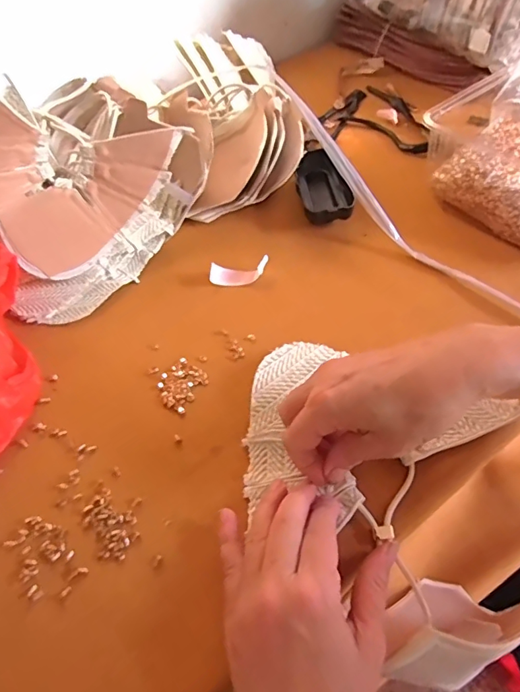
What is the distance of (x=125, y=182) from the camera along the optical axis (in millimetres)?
452

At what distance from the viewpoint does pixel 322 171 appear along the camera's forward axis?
532 mm

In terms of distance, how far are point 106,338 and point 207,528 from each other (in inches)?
7.92

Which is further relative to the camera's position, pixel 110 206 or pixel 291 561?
pixel 110 206

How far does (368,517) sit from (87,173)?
0.390 m

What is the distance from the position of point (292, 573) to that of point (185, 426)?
0.148 metres

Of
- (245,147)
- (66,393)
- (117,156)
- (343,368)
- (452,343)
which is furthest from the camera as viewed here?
(245,147)

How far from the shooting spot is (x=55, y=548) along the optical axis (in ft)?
1.050

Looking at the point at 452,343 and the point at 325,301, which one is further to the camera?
the point at 325,301

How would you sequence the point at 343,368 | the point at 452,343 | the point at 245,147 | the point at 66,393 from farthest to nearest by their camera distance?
the point at 245,147 → the point at 66,393 → the point at 343,368 → the point at 452,343

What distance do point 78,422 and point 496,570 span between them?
1.200 feet

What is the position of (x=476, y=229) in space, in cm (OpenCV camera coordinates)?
(21.3, -11.5, 46.8)

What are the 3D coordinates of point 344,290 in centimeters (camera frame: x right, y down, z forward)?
(7.7, -5.0, 42.9)

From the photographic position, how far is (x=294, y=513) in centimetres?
28.9

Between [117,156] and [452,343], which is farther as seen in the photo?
[117,156]

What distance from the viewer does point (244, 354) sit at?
0.405m

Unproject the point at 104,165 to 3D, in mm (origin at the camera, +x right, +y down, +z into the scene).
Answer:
(-146, -171, 447)

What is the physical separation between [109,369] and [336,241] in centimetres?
25.0

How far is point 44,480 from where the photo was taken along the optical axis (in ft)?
1.141

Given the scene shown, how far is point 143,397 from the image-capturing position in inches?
15.22

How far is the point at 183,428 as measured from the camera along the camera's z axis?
1.203ft

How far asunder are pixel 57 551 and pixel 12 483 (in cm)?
6.6

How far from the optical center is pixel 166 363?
0.404m
